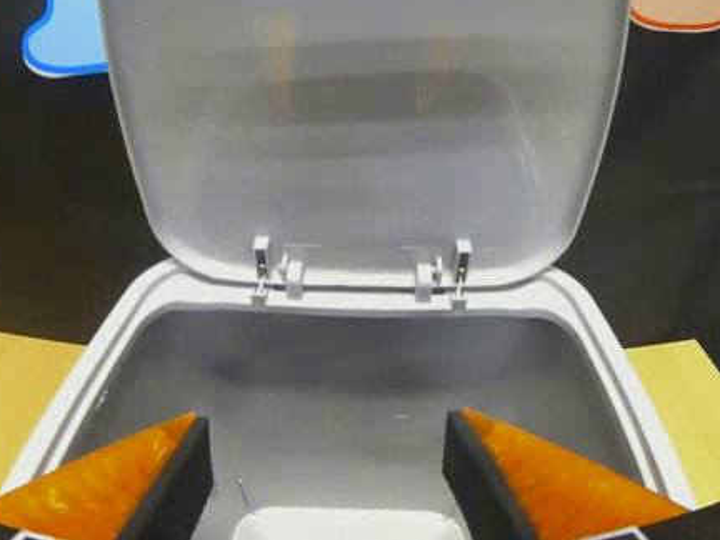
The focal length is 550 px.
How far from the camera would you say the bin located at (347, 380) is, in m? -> 0.289 m
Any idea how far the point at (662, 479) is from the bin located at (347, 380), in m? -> 0.184 m
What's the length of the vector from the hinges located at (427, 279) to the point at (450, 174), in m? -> 0.059 m
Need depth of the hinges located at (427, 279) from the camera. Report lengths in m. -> 0.240 m
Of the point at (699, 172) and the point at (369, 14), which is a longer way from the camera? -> The point at (699, 172)
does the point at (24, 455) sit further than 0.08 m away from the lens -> Yes
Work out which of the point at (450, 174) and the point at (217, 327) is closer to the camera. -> The point at (450, 174)
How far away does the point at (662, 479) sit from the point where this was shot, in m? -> 0.135 m
